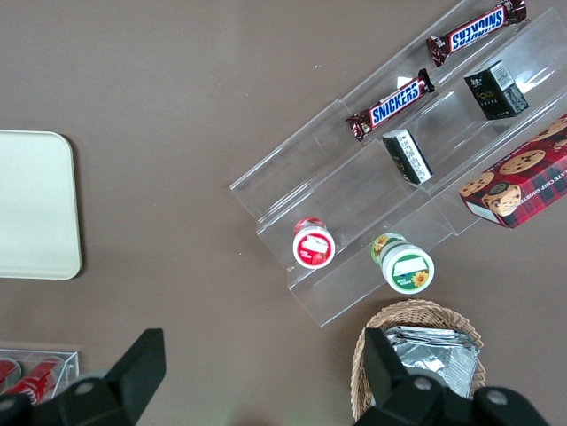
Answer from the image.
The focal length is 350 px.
Question: distance from camera to the surface at [247, 145]? Tell me briefly.
Answer: I'd estimate 57.3 centimeters.

Question: Which of the surface at [427, 319] or the surface at [126, 367] is the shorter distance from the camera? Tell me briefly.
Answer: The surface at [126, 367] is in front.

Question: What distance is the surface at [296, 228] from the camera at? Tell me briefly.
Answer: Somewhere near 46.3 centimeters.

Question: Range to the surface at [201, 386]? Tell me briefly.
Answer: Close to 65.7 centimeters.

Question: From this vantage point, how far off is the surface at [336, 164]? Tell me briefly.
Answer: Looks like 57.7 centimeters.

Question: How far does the camera sit from the surface at [230, 77]? Tell me briefly.
Answer: Estimated at 55.1 centimeters.

Question: I'd like to know the distance between the surface at [427, 319] and the surface at [247, 145]. Tell me briefly.
Answer: That's roughly 42.5 centimeters.

